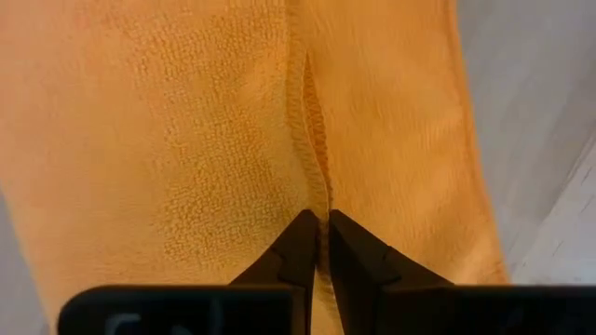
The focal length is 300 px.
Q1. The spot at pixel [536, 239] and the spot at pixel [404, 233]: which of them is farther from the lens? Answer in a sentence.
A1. The more distant is the spot at pixel [536, 239].

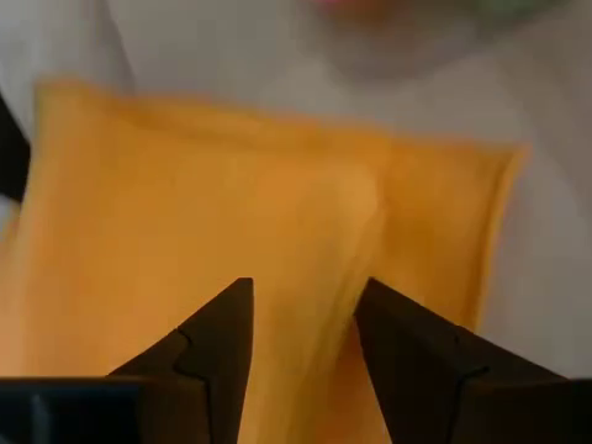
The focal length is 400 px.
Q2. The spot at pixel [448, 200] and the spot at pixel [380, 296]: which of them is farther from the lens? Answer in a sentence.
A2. The more distant is the spot at pixel [448, 200].

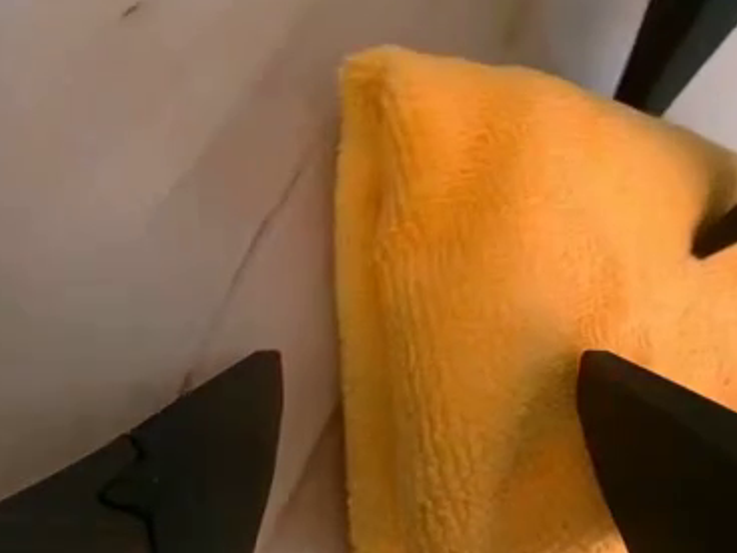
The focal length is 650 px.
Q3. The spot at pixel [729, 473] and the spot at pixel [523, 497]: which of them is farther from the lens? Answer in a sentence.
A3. The more distant is the spot at pixel [523, 497].

